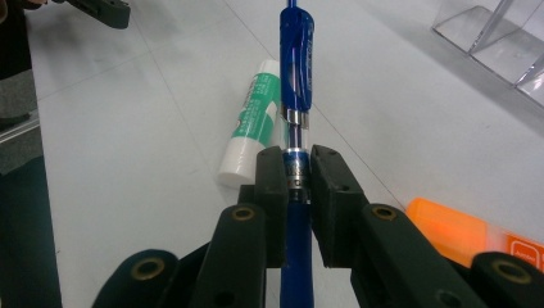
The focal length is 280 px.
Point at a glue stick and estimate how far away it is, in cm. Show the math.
Location: (250, 139)
Endpoints: (239, 118), (271, 131)
Size in the image = sqrt((271 - 239)^2 + (131 - 118)^2) = 35 px
Physical size: about 2.3 cm
Depth = focal length * physical size / size in the image = 280 * 2.3 / 35 = 18.4 cm
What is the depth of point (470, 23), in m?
0.208
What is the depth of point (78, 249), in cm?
17.5
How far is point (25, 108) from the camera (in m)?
1.301
